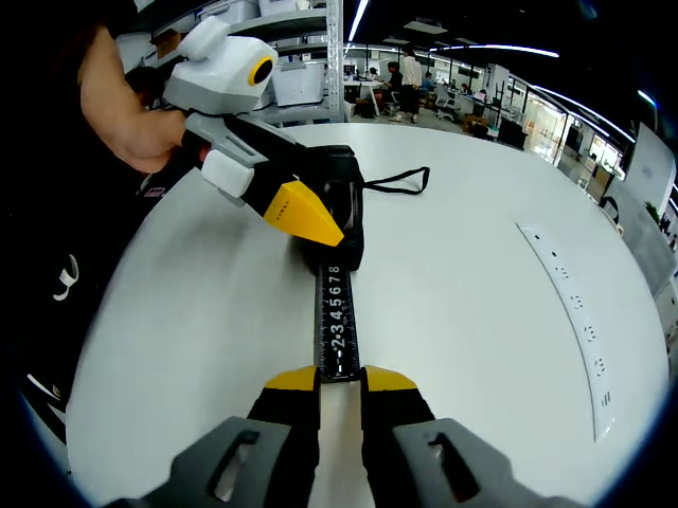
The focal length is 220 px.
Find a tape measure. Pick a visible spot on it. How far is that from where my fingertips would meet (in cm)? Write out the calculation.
Where the fingertips would meet: pixel (349, 362), depth: about 12.5 cm
Tape measure: pixel (337, 360), depth: about 11.4 cm
Ahead = object depth - fingertip depth = 11.4 - 12.5 = -1.1 cm
Right of the fingertips: about -0.7 cm
Down from the fingertips: about -0.7 cm
Total distance = sqrt(ahead^2 + right^2 + down^2) = sqrt((-1.1)^2 + (-0.7)^2 + (-0.7)^2) = 1.5 cm
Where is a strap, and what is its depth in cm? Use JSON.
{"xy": [425, 169], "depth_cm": 25.4}
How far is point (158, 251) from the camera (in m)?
0.207
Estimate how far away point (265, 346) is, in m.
0.139
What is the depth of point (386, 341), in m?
0.142
